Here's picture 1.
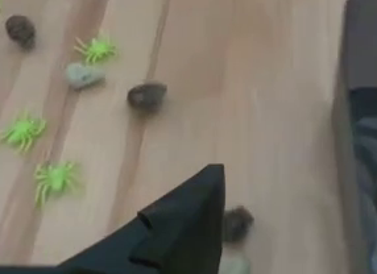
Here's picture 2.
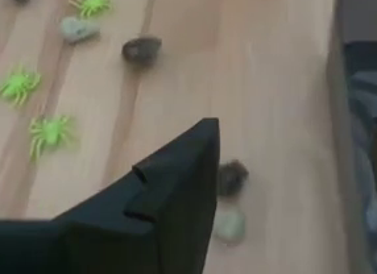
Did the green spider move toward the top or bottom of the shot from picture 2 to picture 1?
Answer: bottom
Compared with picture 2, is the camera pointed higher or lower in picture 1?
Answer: higher
